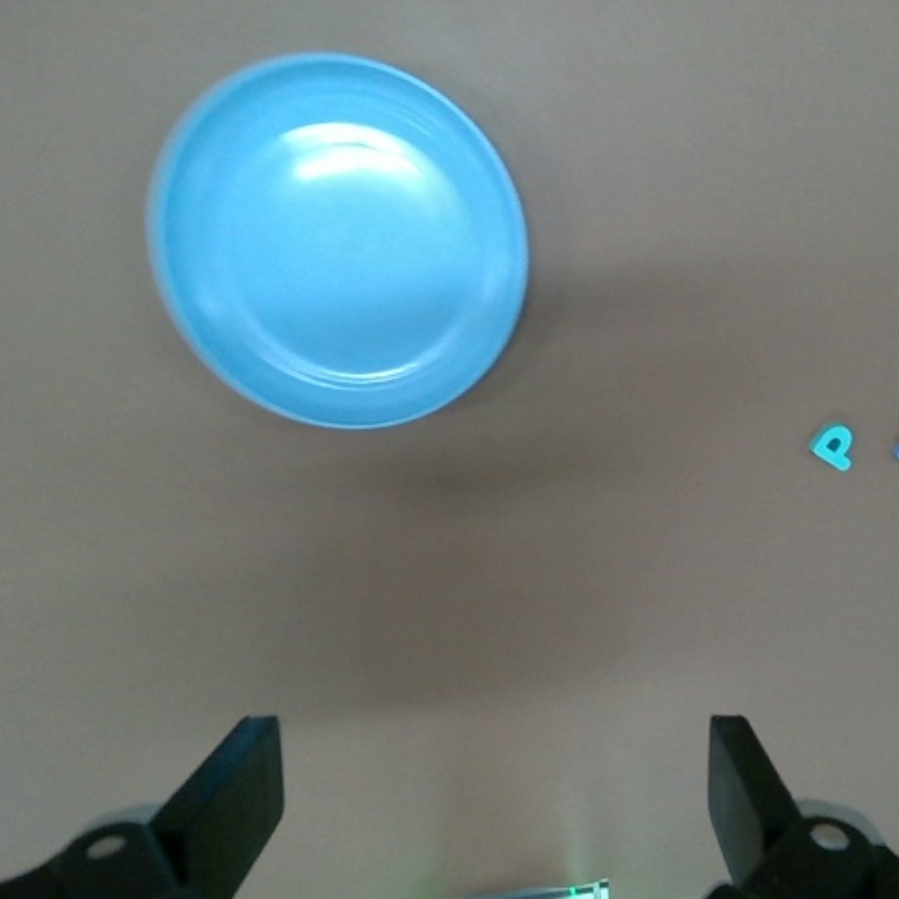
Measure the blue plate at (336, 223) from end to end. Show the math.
Actual span: about 19.8 cm
Edges: (148, 240), (525, 240)
Span in the image = 525 - 148 = 377 px
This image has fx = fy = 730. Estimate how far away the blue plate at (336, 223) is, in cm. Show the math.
Depth = focal length * actual span / span in the image = 730 * 19.8 / 377 = 38.3 cm
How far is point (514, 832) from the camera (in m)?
0.583
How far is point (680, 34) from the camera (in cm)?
39.0
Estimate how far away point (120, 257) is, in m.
0.401
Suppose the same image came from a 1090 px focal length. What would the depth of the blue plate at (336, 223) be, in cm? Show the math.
Depth = focal length * actual span / span in the image = 1090 * 19.8 / 377 = 57.2 cm
